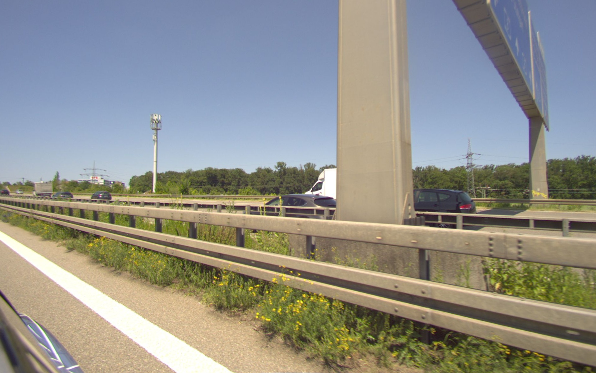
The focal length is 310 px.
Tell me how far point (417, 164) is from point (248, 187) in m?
33.4

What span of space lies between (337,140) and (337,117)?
355 millimetres

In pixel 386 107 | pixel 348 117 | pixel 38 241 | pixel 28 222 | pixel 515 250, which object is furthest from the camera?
pixel 28 222

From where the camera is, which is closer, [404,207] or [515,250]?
[515,250]

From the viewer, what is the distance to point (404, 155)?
415 cm

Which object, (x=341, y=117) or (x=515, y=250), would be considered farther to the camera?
(x=341, y=117)

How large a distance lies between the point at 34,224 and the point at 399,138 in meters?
13.6

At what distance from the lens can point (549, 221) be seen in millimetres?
4488

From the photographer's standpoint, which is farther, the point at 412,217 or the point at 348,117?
the point at 348,117

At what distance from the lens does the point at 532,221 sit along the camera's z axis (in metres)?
4.51

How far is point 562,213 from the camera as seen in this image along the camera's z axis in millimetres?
4335

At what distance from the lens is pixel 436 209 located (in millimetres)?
11403

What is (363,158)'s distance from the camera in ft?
14.9

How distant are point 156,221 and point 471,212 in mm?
7656

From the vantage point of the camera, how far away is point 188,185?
5947cm

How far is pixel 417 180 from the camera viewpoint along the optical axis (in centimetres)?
2093

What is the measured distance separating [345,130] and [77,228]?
7.97 metres

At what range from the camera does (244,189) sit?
50.2 m

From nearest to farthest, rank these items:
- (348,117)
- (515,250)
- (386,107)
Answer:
(515,250), (386,107), (348,117)

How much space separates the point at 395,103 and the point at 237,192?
1872 inches

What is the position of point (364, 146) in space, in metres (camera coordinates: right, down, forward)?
(1.05, -0.56, 4.57)

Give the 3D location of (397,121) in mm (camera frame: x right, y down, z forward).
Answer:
(1416, -843, 4208)

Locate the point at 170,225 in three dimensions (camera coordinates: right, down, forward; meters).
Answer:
(-3.84, 1.21, 9.70)
